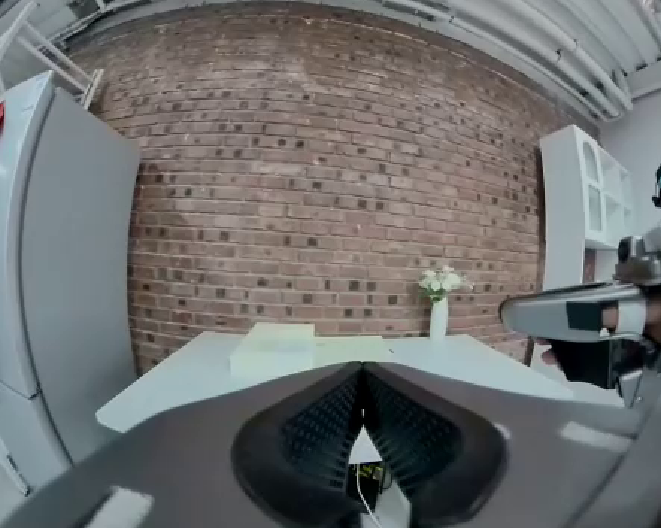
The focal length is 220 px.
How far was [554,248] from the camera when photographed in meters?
0.92

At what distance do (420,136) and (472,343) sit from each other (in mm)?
1028

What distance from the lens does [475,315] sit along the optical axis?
102.3 cm

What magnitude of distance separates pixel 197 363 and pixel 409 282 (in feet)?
2.90

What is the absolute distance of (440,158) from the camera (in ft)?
3.16

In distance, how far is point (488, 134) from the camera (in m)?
0.98

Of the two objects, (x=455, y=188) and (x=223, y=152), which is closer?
(x=223, y=152)

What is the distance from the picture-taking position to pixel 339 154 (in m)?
0.93

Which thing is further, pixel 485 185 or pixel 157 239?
pixel 485 185

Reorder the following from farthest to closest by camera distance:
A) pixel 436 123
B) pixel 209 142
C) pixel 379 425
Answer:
pixel 436 123 > pixel 209 142 > pixel 379 425

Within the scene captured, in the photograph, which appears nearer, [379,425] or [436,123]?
[379,425]

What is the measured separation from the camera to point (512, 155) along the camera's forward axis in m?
1.00

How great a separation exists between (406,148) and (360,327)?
2.841 feet

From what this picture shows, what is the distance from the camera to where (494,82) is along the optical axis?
3.206 ft

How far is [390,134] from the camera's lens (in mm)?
938

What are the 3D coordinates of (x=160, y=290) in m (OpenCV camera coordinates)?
(-0.753, 0.117, 0.896)

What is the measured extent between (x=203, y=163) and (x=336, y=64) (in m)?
0.79

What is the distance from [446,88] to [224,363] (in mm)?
1656

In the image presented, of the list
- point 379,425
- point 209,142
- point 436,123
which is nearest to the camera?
point 379,425

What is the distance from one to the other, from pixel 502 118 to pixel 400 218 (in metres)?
1.01

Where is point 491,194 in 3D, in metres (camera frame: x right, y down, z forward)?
(0.868, -0.382, 0.999)

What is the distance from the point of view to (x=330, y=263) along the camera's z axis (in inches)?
37.30

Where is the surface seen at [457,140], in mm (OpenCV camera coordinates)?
(651, -655, 967)
